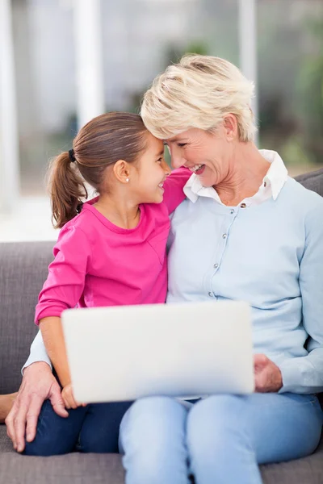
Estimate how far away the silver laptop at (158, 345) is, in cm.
184.0
